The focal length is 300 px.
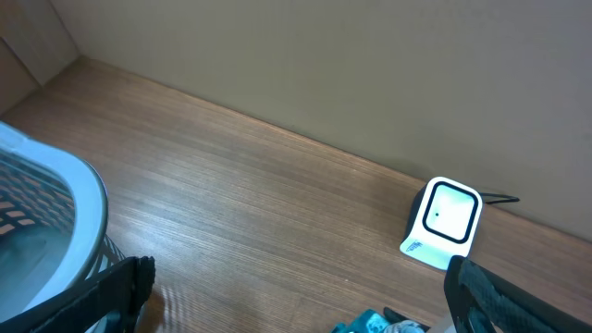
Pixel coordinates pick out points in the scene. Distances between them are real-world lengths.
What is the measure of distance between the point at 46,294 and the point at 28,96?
61.4 centimetres

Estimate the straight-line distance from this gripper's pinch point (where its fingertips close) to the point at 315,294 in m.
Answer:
0.391

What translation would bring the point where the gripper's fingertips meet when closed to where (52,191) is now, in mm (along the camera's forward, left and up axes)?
(158, 208, 12)

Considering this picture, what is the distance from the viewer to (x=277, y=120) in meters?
0.606

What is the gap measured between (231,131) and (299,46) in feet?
0.733

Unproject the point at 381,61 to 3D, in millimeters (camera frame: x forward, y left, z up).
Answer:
(426, -121, 150)

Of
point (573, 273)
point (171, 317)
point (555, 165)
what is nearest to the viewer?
point (171, 317)

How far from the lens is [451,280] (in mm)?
92

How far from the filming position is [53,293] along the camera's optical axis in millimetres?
170

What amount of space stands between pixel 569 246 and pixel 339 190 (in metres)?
0.429

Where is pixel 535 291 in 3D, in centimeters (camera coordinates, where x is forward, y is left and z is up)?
(48.8, -39.2, -20.5)

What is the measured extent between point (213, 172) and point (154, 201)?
109mm

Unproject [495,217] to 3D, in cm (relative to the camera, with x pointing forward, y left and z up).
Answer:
(55.4, -37.1, -9.5)

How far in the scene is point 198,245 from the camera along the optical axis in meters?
0.472

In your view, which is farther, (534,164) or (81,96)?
(81,96)

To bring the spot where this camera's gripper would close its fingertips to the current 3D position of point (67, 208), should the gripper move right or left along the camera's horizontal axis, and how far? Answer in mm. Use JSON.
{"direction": "left", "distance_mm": 219}

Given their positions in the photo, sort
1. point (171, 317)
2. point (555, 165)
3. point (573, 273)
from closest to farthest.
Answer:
point (171, 317), point (555, 165), point (573, 273)

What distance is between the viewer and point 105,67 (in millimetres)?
655

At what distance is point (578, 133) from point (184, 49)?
626 millimetres

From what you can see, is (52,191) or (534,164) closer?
(52,191)

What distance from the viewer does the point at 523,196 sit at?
20.61 inches

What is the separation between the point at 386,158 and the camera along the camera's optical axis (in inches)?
22.81

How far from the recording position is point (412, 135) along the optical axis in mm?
510

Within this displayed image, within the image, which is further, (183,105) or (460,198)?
(183,105)

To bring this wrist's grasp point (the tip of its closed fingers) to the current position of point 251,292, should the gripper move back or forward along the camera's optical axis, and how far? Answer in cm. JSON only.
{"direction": "forward", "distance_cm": 34.8}

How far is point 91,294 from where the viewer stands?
0.234 feet
